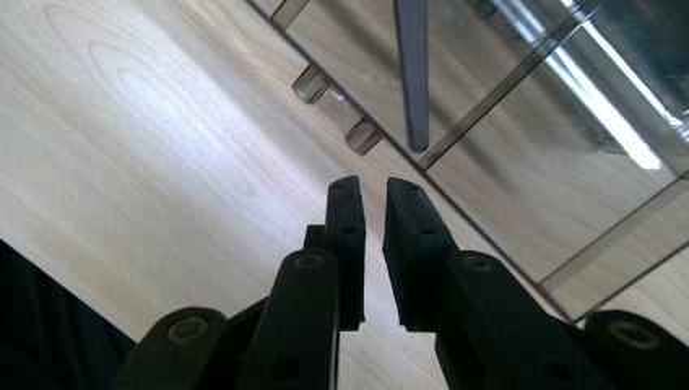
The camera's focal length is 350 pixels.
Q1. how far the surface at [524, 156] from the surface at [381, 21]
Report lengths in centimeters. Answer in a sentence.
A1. Measured point to point, the surface at [524, 156] and the surface at [381, 21] are 11.0 centimeters apart.

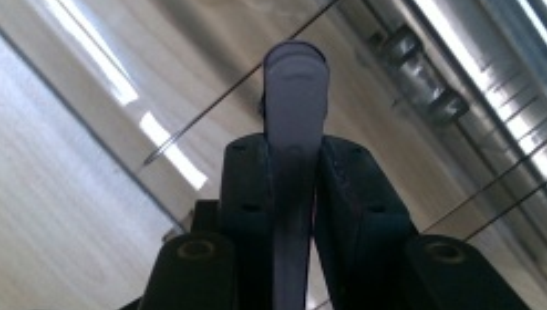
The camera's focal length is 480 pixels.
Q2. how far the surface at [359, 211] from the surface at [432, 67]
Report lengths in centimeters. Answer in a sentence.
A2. Measured point to point, the surface at [359, 211] and the surface at [432, 67] are 15.3 centimeters apart.

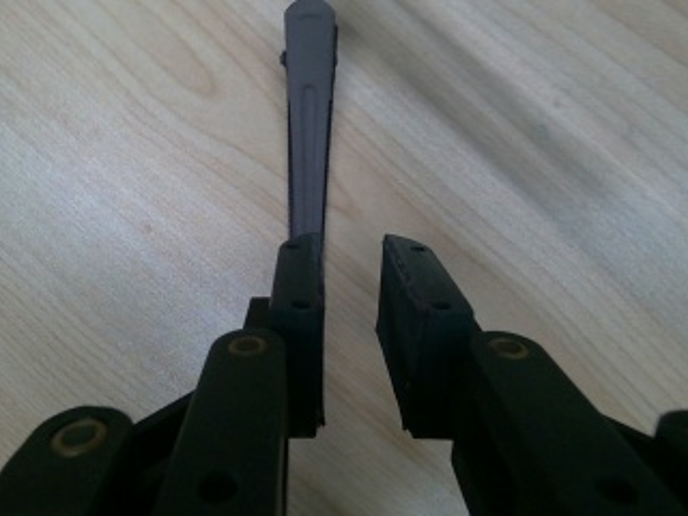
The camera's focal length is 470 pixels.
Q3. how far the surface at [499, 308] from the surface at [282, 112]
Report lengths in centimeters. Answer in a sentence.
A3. Measured point to point, the surface at [499, 308] and the surface at [282, 112] are 7.8 centimeters apart.

